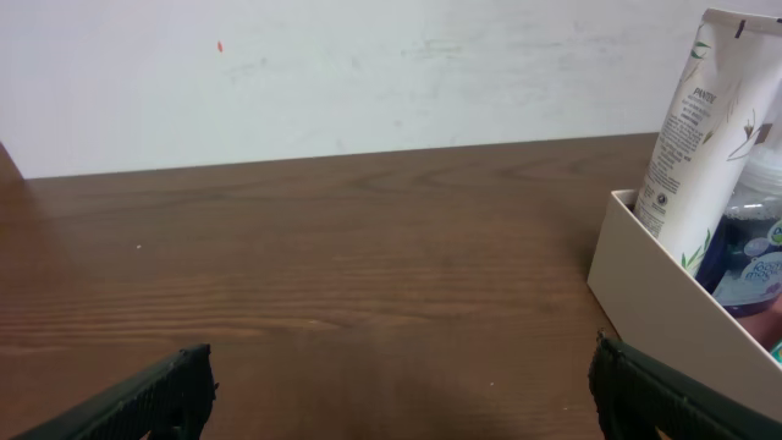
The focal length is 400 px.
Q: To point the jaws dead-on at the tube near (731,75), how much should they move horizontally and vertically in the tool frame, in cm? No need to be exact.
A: right by 18, then up by 5
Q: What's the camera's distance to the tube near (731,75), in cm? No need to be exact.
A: 21
